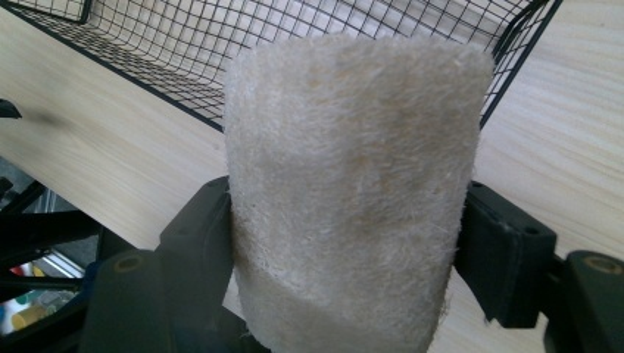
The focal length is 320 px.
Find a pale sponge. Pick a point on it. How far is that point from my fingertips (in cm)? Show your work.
Where the fingertips would meet: at (336, 194), depth ≈ 11.2 cm
Pale sponge: at (352, 111), depth ≈ 5.6 cm
Forward = object depth − fingertip depth = 5.6 − 11.2 = -5.6 cm
Right of the fingertips ≈ -0.2 cm
Down from the fingertips ≈ -1.8 cm
Distance = √(forward² + right² + down²) = √((-5.6)² + (-0.2)² + (-1.8)²) = 5.9 cm
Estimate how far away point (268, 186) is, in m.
0.067
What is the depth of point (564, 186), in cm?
22.4
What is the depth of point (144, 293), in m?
0.056
